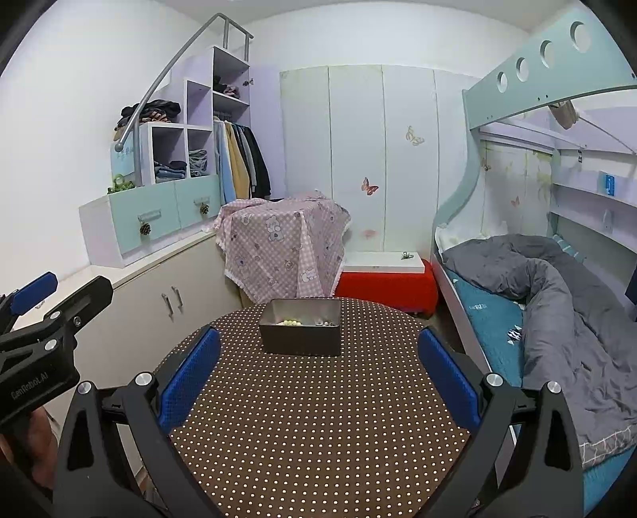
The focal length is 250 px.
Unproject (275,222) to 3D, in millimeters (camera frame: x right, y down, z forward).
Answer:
(-201, -181, 1170)

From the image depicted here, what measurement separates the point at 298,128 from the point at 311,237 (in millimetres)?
993

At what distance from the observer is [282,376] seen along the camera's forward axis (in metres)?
0.37

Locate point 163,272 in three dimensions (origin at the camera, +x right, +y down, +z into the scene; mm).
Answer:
(-616, 52, 847)

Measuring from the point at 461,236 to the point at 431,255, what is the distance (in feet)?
0.94

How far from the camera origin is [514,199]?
4.666ft

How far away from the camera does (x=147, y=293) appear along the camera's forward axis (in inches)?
29.70

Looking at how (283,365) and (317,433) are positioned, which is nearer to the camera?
(317,433)

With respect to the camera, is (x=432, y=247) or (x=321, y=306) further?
(x=432, y=247)

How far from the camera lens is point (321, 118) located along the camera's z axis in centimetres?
159.0

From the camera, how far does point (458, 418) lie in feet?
0.21

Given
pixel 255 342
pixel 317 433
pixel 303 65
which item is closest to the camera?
pixel 317 433

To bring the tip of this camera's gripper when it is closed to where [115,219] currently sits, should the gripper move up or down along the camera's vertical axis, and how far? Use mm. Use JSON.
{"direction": "up", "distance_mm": 188}

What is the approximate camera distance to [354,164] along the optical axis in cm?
167.0

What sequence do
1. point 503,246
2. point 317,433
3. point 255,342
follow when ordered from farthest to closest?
point 503,246, point 255,342, point 317,433

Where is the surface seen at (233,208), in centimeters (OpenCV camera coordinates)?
(-46.2, -28.0, 127.9)

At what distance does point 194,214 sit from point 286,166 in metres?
0.88

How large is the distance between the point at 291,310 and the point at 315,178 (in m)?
1.45

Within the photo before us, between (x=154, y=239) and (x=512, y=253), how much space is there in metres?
1.89

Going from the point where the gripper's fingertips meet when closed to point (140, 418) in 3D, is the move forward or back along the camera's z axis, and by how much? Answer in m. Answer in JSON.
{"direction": "back", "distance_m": 0.083}

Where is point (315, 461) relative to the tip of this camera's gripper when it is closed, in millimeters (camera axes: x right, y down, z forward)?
(-4, 208, 95)

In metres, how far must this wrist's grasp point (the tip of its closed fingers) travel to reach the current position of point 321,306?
0.36

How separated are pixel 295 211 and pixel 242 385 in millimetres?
904

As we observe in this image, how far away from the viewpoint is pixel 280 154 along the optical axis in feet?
5.47

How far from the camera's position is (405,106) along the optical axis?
4.676 ft

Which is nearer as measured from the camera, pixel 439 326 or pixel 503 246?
pixel 503 246

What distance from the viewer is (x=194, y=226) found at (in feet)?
3.76
